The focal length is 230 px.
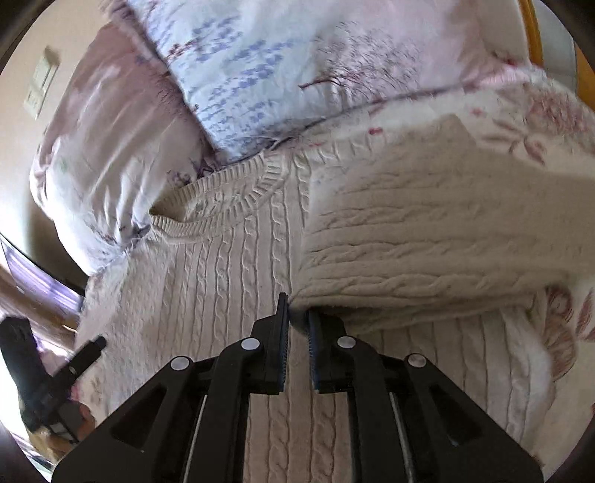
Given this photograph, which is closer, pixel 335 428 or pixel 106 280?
pixel 335 428

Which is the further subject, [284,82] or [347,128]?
[347,128]

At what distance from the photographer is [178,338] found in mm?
182

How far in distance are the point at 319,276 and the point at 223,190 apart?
0.655 ft

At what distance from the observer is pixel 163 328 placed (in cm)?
19.7

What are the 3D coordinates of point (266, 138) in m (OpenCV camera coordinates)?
(-0.037, -0.126, 0.258)

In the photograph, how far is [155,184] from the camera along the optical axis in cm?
26.4

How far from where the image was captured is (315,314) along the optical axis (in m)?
0.099

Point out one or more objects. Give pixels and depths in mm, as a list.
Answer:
- sweater [208, 296]: 188 mm

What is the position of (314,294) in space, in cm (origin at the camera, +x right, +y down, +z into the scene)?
(0.8, 2.5, 10.4)

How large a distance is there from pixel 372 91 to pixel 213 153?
228 millimetres

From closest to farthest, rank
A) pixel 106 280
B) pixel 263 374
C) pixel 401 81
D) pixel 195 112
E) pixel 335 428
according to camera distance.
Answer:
pixel 263 374, pixel 335 428, pixel 401 81, pixel 195 112, pixel 106 280

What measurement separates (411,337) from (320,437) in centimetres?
7.5

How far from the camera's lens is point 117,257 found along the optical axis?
388 millimetres

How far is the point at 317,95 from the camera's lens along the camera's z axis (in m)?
0.213

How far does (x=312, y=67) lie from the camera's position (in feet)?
0.608

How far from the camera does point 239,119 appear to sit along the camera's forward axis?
0.770 feet

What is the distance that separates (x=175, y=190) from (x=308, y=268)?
0.252 meters
